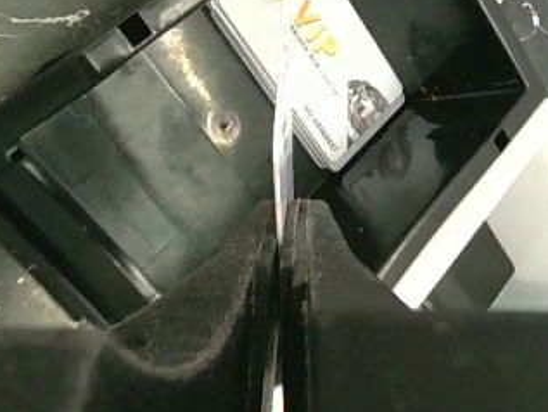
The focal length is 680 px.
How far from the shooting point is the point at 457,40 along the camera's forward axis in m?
0.265

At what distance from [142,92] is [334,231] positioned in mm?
159

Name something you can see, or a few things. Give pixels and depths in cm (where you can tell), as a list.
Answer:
- thin credit card (284, 154)
- tray (99, 148): 25.3 cm

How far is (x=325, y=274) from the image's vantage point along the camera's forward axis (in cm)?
9.9

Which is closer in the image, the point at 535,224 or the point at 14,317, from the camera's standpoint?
the point at 14,317

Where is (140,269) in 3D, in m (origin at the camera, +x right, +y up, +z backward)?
(-0.050, -0.023, -0.264)

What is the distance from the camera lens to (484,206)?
24.2 cm

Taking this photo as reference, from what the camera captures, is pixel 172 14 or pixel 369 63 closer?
pixel 172 14

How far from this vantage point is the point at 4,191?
0.669ft

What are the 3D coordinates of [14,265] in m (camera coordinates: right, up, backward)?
(-0.089, -0.020, -0.244)

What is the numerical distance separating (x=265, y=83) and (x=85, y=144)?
0.076 metres

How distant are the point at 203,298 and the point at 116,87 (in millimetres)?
179

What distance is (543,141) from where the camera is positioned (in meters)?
0.260

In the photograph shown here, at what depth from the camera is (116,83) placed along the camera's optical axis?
0.254m

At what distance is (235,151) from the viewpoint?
0.918 ft

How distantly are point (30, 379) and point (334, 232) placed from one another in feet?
0.293

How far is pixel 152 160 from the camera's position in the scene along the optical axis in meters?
0.263

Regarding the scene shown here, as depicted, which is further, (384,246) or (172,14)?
(384,246)
